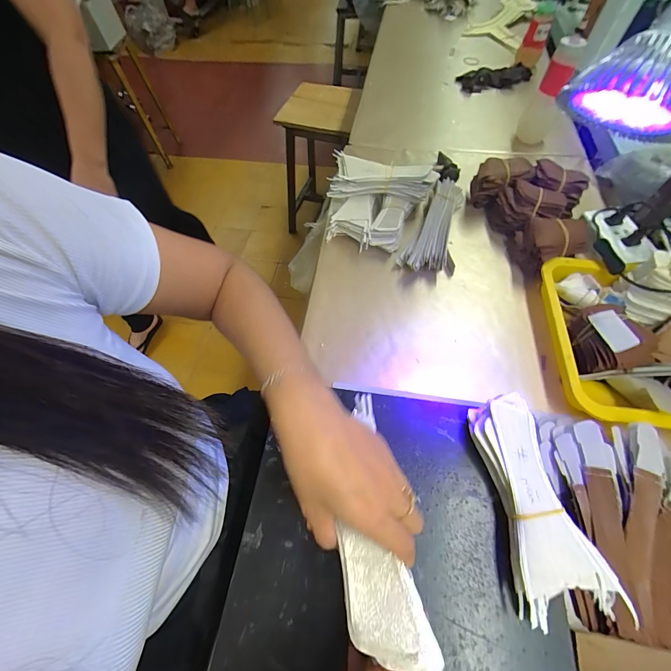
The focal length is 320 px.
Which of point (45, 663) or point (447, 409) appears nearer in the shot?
point (45, 663)

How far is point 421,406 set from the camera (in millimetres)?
377

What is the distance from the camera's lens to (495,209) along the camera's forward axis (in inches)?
22.17

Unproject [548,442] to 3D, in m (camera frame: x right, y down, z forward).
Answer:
(0.250, 0.126, 0.371)

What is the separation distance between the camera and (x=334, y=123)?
128.7cm

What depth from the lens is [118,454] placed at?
0.187 meters

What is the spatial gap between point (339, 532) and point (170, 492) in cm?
12.3

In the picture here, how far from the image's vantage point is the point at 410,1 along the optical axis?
1.210m

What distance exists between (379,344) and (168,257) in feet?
0.974

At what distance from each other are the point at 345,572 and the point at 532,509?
18.9 cm

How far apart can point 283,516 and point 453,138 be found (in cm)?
85.9

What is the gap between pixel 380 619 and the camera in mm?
211

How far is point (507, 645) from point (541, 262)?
47.1 cm

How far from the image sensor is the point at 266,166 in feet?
5.825

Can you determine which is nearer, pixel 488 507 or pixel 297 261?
pixel 488 507

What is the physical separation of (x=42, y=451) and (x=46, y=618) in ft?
0.266

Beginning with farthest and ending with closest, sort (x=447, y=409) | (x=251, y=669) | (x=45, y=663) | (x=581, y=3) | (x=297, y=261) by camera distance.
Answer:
1. (x=581, y=3)
2. (x=297, y=261)
3. (x=447, y=409)
4. (x=251, y=669)
5. (x=45, y=663)

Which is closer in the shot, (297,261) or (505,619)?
(505,619)

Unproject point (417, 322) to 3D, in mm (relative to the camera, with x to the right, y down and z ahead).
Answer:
(126, -20, 491)

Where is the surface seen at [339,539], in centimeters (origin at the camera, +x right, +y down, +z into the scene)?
(0.3, 15.1, 23.4)

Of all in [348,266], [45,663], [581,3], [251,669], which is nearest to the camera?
[45,663]

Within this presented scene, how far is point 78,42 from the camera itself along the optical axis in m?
0.565

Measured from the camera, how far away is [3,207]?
0.159 m
